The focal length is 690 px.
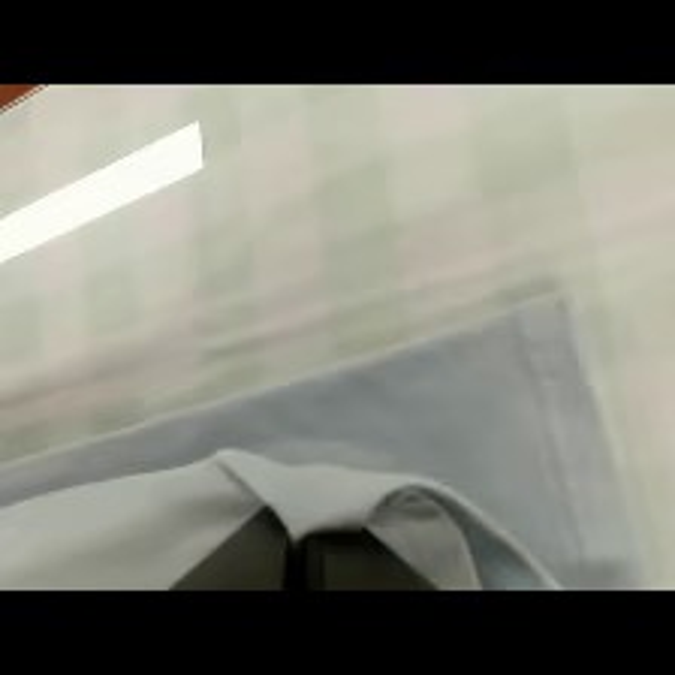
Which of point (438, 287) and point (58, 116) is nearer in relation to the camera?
point (438, 287)

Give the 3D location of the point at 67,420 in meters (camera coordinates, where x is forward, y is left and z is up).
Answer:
(0.413, 0.135, -0.027)

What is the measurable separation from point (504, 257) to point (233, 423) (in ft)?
0.50

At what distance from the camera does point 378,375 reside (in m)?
0.31

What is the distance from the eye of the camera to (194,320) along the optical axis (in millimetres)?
374

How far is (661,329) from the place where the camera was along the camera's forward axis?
25.9 centimetres

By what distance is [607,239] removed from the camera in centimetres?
27.2

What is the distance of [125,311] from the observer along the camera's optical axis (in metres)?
0.40

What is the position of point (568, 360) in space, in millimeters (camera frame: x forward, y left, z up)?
(274, -109, 6)

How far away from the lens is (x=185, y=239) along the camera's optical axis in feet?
1.26

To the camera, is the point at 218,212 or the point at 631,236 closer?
the point at 631,236

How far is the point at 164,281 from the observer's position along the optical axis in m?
0.39

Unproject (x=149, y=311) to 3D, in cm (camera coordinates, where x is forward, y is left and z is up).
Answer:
(39.1, 8.1, 3.6)

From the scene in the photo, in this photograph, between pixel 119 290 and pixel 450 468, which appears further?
pixel 119 290

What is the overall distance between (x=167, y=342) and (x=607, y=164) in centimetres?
23.1

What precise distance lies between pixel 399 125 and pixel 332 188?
0.139 feet

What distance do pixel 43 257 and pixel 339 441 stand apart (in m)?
0.24

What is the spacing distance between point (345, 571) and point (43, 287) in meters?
0.36

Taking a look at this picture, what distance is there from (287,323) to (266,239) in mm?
47

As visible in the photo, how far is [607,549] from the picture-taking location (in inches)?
10.15

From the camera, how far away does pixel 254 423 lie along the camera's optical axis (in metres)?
0.34
